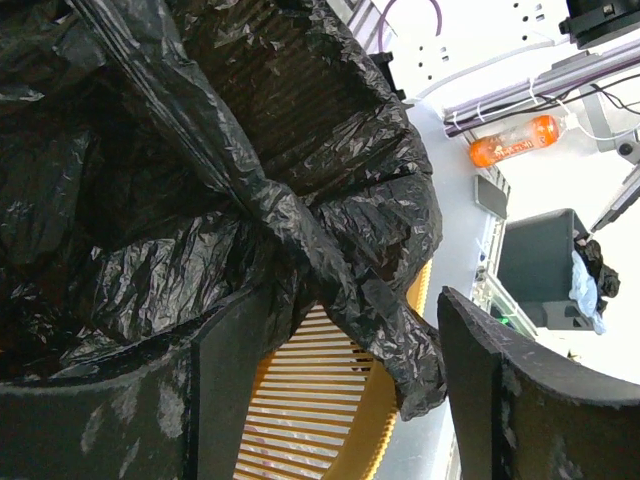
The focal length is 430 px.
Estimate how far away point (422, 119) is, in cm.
84.5
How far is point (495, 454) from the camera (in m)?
0.083
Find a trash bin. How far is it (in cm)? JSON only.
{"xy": [535, 260], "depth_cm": 129.7}
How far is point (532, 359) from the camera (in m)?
0.084
